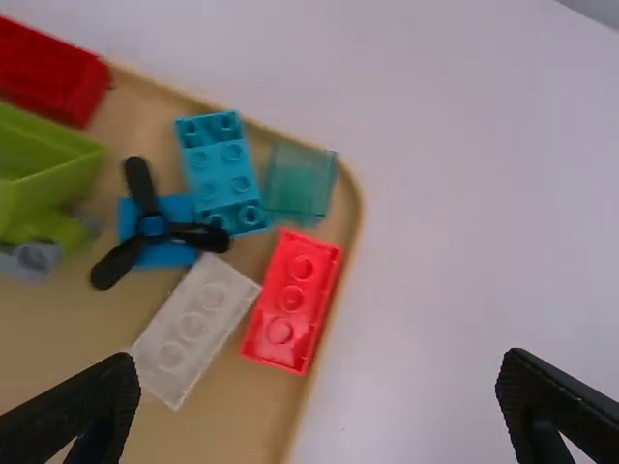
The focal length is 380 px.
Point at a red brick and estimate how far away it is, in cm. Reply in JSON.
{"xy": [292, 299], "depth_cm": 18.6}
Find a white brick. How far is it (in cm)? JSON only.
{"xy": [195, 330], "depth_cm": 17.3}
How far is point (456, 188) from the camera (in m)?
0.23
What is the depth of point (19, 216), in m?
0.14
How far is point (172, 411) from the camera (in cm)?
17.5
